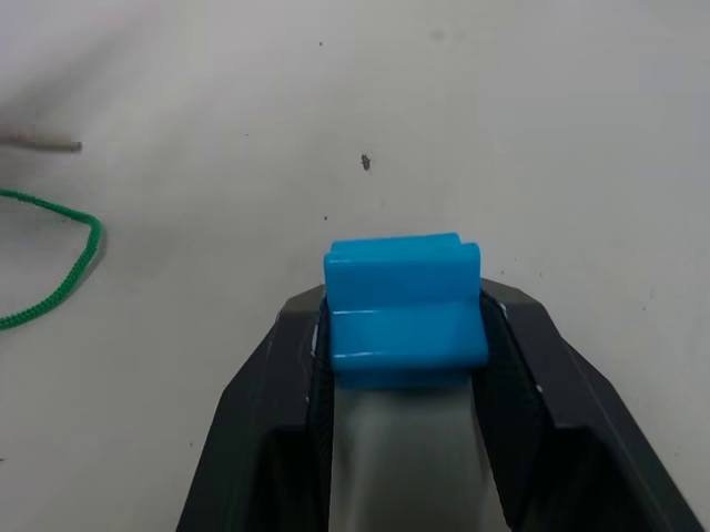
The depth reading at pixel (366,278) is 3 in.
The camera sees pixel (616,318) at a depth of 4 in.
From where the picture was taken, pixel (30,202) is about 6 in away.
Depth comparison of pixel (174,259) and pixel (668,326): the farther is pixel (174,259).
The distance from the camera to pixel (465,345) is 3 in.
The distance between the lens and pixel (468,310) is 3 in.
